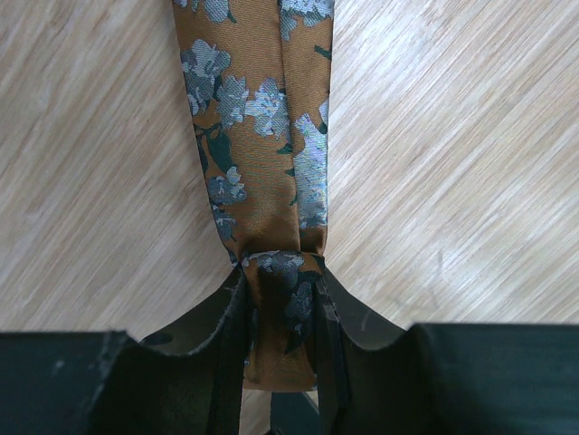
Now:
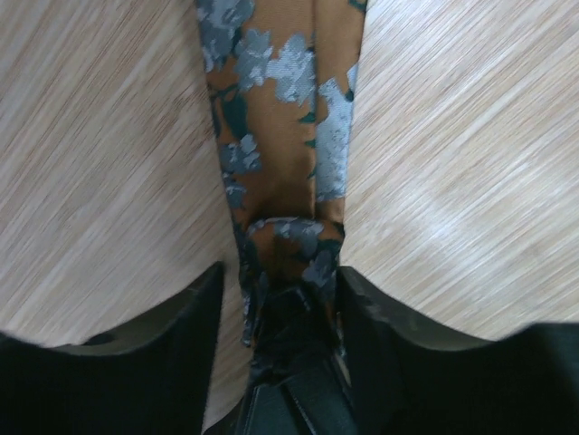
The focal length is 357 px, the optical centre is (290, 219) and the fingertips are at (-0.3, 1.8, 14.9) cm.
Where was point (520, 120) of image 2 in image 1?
[483, 178]
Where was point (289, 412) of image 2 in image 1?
out of view
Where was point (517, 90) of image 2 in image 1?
[475, 155]
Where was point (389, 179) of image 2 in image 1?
[375, 239]
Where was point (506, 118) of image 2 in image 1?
[470, 178]
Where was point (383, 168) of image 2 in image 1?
[367, 229]
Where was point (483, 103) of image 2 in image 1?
[447, 168]
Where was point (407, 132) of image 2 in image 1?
[384, 198]
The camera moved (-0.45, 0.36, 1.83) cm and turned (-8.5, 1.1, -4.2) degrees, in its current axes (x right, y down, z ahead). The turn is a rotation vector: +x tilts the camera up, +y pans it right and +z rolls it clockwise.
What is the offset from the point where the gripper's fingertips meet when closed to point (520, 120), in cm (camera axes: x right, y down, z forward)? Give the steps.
Match in image 1: (483, 178)
Lens distortion: small
Without the rotation = (483, 178) rotated by (8.5, -1.1, 4.2) degrees = (483, 138)
Disparity in x = 483 − 520 = -37 px
Pixels from centre = 483 − 290 = 193 px
Depth = (focal length × move right − pixels from centre × move ahead) ÷ disparity = (357 × (-0.45) − 193 × 1.83) ÷ (-37) = (-160.65 − 353.19) ÷ (-37) = -513.84 ÷ (-37) = 13.9 cm
Right of the camera ≈ 9.1 cm
Down from the camera ≈ -3.9 cm
Offset = (right, down, depth) − fingertips = (9.1, -3.9, 13.9) − (-0.3, 1.8, 14.9) = (9.4, -5.7, -1.0) cm
Between the fingers? no
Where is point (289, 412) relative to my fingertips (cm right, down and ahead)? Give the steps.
Match in image 1: out of view, so can't triangulate
Depth ≈ 13.0 cm
Right of the camera = (x − centre x) × depth ÷ focal length = (289 − 290) × 13.0 ÷ 357 = 0.0 cm
Down from the camera = (y − centre y) × depth ÷ focal length = (412 − 219) × 13.0 ÷ 357 = 7.0 cm
Offset = (right, down, depth) − fingertips = (0.0, 7.0, 13.0) − (-0.3, 1.8, 14.9) = (0.3, 5.2, -1.9) cm
Between the fingers? no
